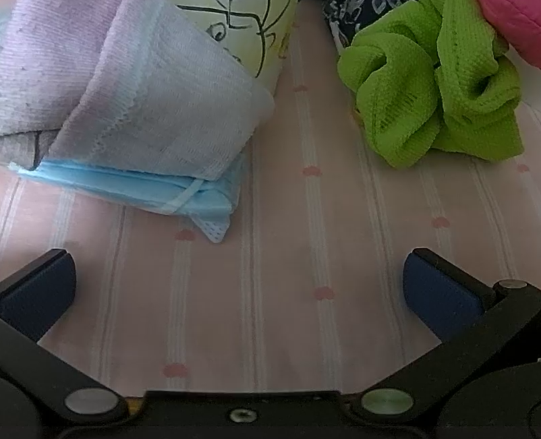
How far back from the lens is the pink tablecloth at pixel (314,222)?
approx. 16.7 cm

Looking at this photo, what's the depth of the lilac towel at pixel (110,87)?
approx. 12.1 cm

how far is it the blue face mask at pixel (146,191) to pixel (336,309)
approx. 6.7 cm

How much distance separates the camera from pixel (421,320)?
approx. 14.6 cm

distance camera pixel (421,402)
approx. 6.4 cm

